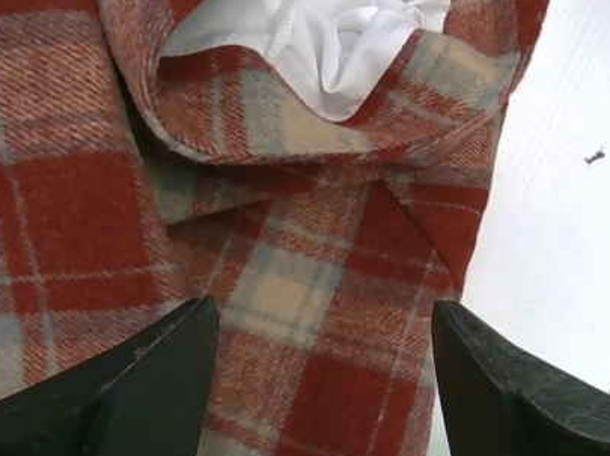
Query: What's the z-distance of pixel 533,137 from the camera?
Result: Roughly 29.3 centimetres from the viewpoint.
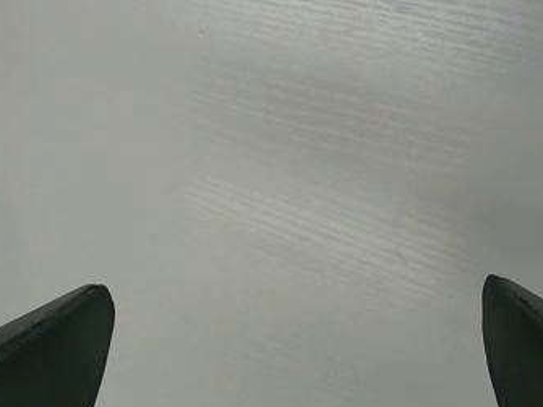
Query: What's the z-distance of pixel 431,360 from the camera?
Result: Roughly 28.3 centimetres from the viewpoint.
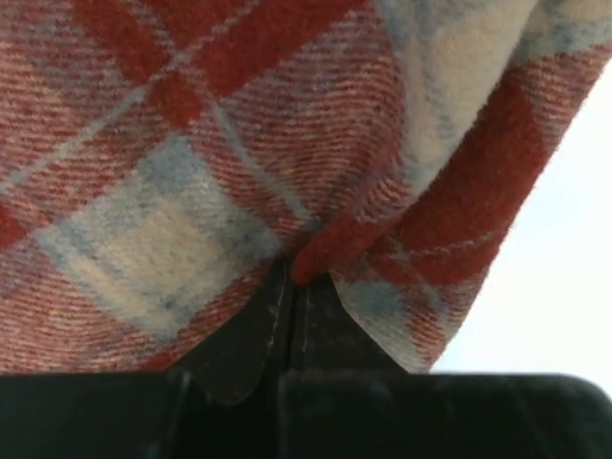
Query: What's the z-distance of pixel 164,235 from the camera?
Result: Roughly 11.9 centimetres from the viewpoint.
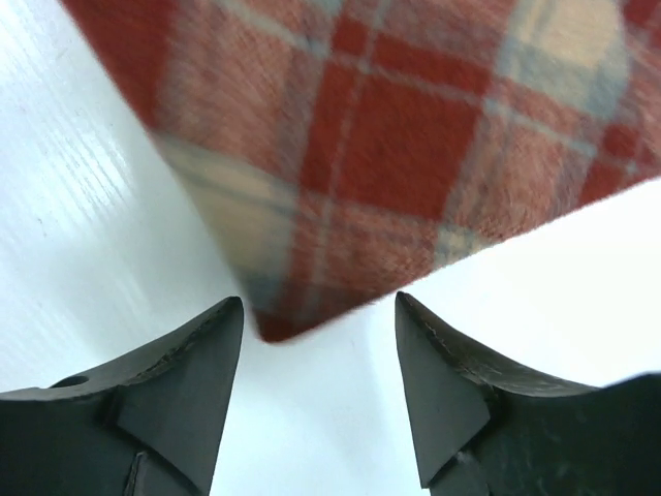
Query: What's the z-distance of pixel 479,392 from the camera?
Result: Roughly 6.4 centimetres from the viewpoint.
